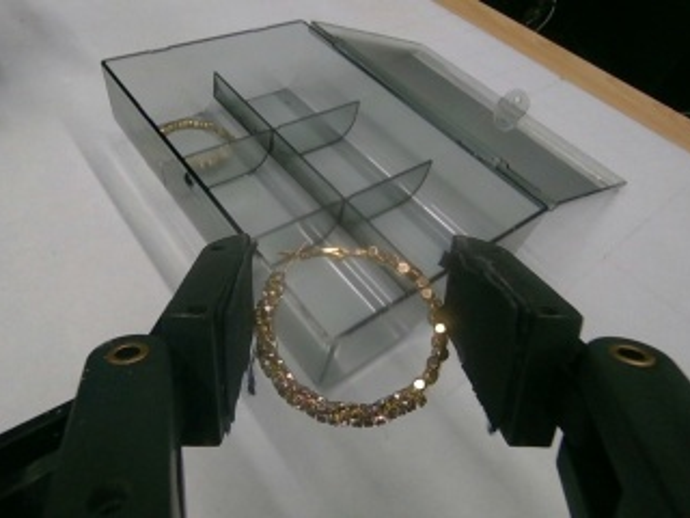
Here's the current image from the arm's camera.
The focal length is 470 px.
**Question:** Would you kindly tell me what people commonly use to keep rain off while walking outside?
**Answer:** An umbrella

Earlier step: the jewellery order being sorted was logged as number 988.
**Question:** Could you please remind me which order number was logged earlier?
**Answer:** The order number logged earlier was 988.

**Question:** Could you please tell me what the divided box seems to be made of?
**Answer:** Clear tinted plastic

**Question:** What margin of depth does the compartment box seen at column 182, row 98 have over point column 475, row 346? Measure in meters.
**Answer:** 0.168 metres

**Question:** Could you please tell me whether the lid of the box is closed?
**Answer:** No, the lid is open.

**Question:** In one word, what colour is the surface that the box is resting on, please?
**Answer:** White

